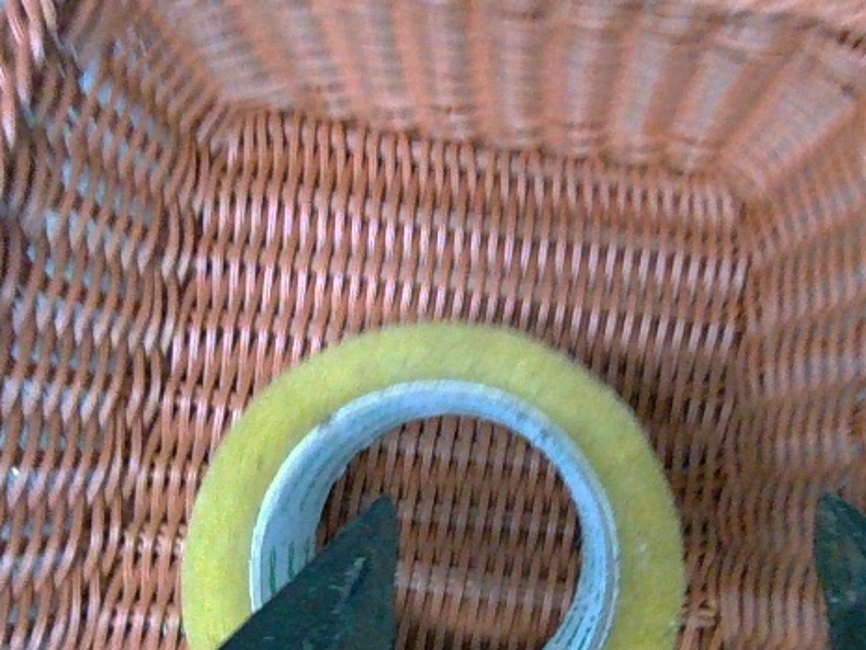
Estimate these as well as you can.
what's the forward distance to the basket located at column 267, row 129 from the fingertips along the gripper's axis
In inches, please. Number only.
6.4
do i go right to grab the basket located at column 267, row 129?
No.
